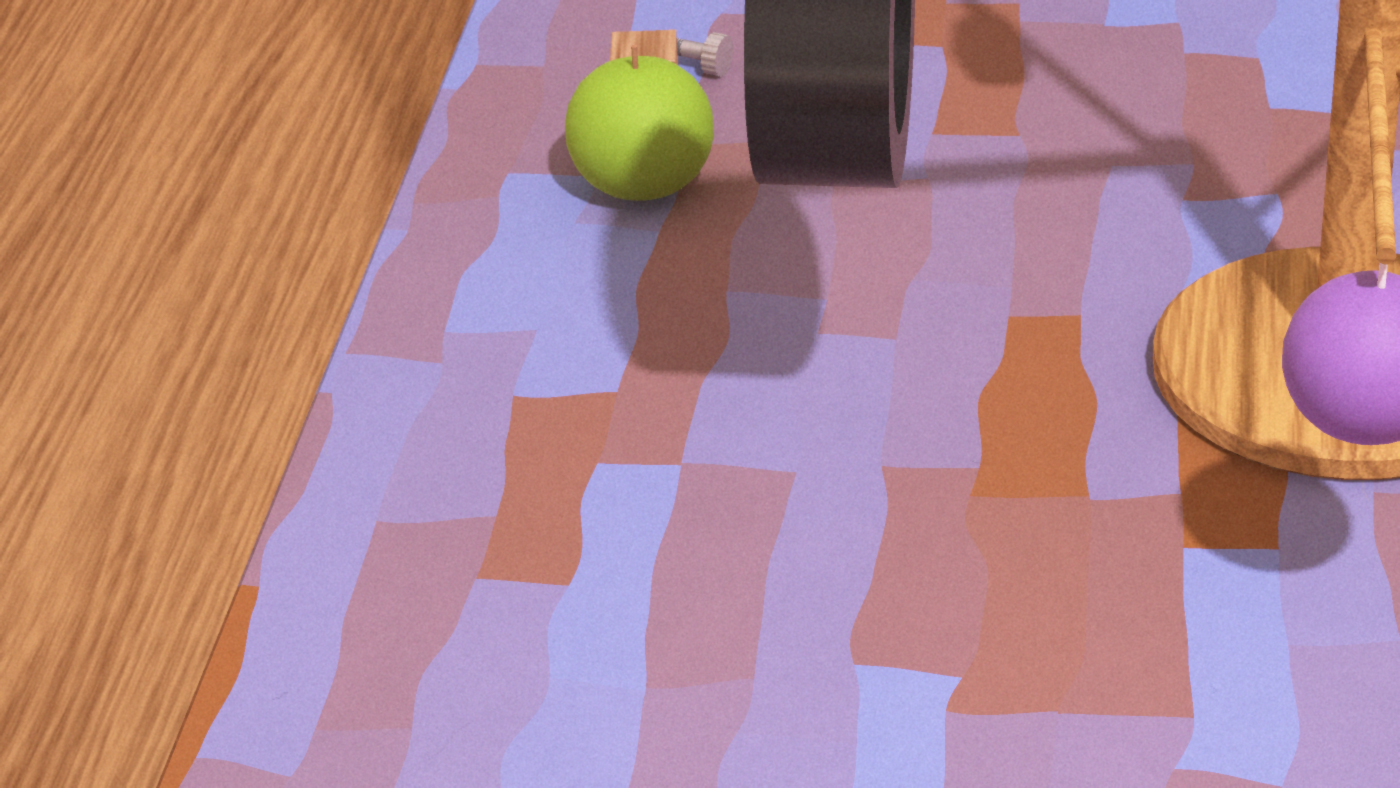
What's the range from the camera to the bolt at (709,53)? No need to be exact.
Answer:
roughly 1.4m
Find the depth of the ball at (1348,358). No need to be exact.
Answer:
roughly 1.0m
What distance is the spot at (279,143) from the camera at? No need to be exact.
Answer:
roughly 2.8m
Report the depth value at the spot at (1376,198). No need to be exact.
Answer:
roughly 1.0m
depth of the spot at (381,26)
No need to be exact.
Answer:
roughly 2.9m
